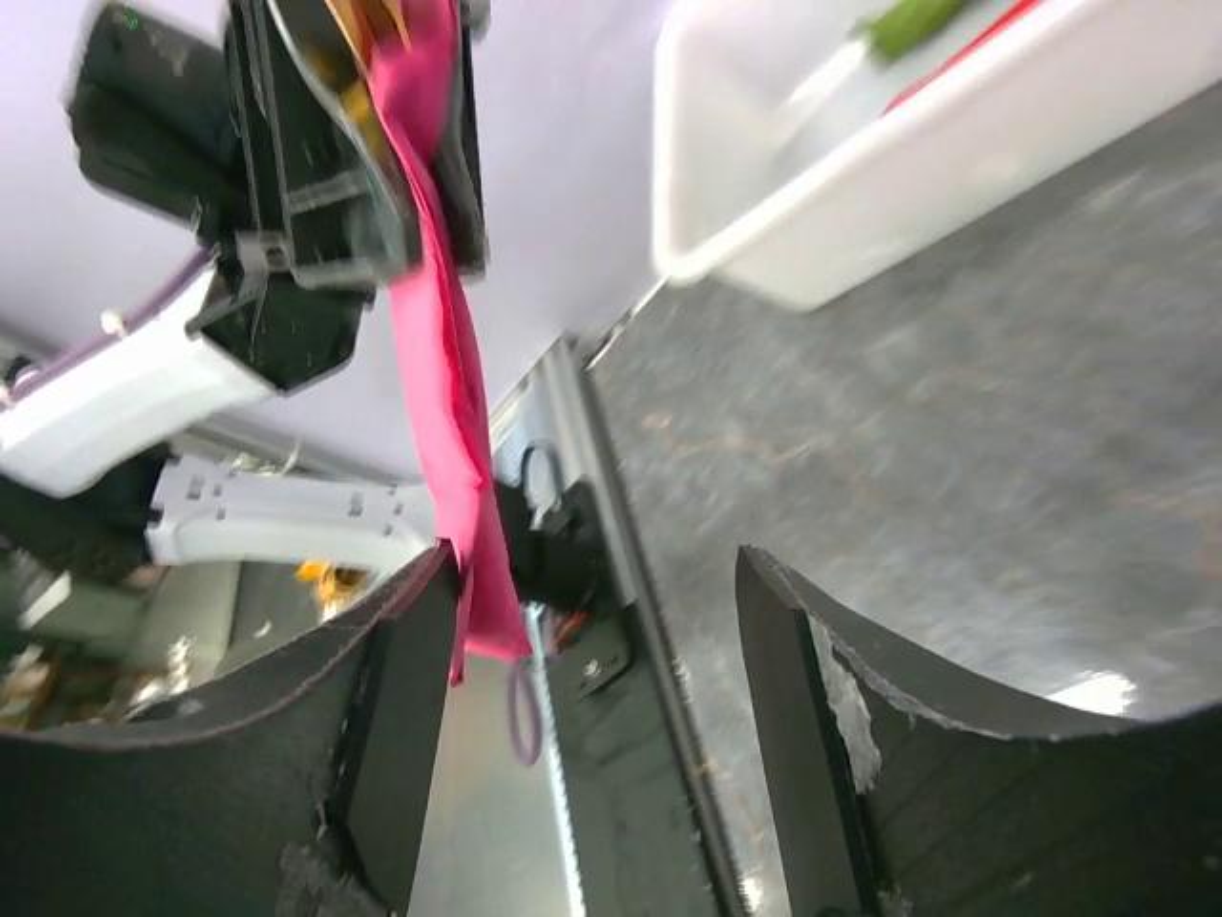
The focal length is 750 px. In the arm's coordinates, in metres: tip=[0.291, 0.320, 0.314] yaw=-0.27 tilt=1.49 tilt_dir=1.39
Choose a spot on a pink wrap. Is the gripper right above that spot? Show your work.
Pink wrap: at (409, 77)
Spot straight below the gripper: (1113, 768)
Offset right in the image ≈ -0.012 m
Offset up in the image ≈ 0.127 m
Image right, in the arm's axes = (cos(yaw), sin(yaw)) = (cos(-0.27), sin(-0.27)) = (0.964, -0.267)
Image up, in the arm's axes = (-sin(yaw), cos(yaw)) = (0.267, 0.964)
Move = offset right · image right + offset up · image up = -0.012 · (0.964, -0.267) + 0.127 · (0.267, 0.964) = (0.022, 0.126) m
Goal = tip + move = (0.291, 0.320) + (0.022, 0.126) = (0.313, 0.446) m
Length of the move = √(0.022² + 0.126²) = 0.128 m
Lined up (within 0.02 m)? 0.128 ≥ 0.02, so no
